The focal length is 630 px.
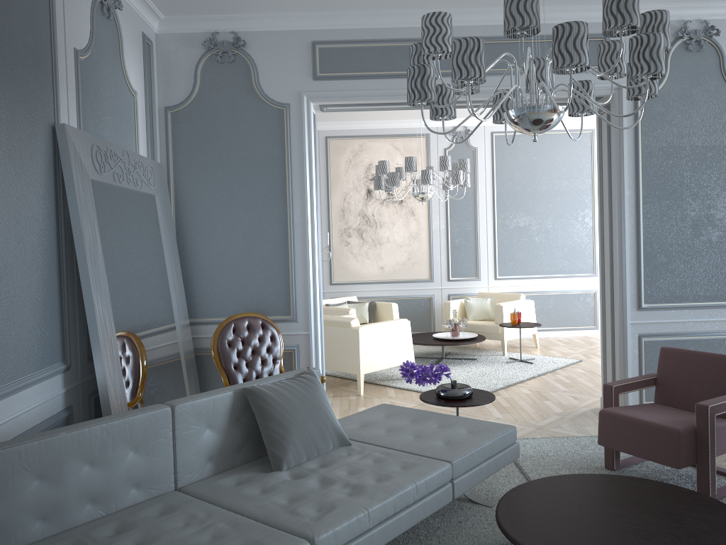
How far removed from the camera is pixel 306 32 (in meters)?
4.13

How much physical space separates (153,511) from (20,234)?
1134 mm

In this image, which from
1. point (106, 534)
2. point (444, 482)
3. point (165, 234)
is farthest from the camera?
point (165, 234)

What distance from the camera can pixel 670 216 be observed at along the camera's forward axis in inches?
166

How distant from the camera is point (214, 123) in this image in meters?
4.14

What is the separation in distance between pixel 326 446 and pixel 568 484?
1.01m

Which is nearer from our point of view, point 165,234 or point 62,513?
point 62,513

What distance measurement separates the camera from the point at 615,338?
4.29 metres

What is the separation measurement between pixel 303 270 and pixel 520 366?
2877 mm

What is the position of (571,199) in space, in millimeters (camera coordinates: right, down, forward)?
(2596, -770, 7843)

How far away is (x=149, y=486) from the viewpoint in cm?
223

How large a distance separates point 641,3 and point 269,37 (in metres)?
2.44

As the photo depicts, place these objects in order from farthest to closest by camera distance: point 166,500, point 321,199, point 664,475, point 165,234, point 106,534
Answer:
point 321,199, point 165,234, point 664,475, point 166,500, point 106,534

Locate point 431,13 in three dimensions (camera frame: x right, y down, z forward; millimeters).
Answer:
(243, -880, 2237)

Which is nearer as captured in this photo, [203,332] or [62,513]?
[62,513]

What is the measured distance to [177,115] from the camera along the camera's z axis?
13.6ft

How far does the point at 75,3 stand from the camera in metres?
2.91

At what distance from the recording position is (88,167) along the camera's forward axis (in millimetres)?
2844

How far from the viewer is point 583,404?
4.69 metres

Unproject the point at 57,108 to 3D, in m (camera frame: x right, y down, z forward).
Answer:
(-1.30, -0.65, 2.68)

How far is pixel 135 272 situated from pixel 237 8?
5.98 feet

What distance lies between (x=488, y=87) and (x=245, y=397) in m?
2.67

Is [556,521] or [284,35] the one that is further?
[284,35]
